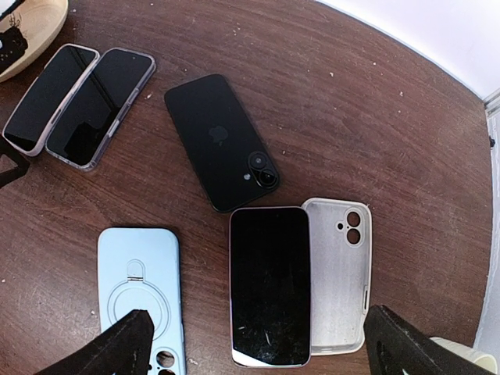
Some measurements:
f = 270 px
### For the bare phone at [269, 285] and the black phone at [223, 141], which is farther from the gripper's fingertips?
The black phone

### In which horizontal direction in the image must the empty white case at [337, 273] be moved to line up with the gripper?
Left

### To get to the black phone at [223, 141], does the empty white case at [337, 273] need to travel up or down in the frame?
Up

